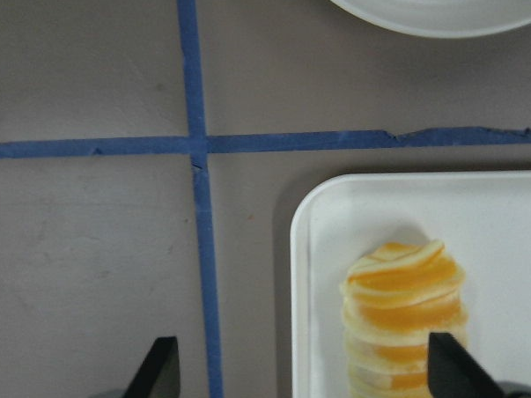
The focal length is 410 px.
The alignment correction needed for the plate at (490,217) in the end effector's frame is 11.3 centimetres right and 3.7 centimetres up.
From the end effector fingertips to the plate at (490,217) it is 14.2 centimetres.
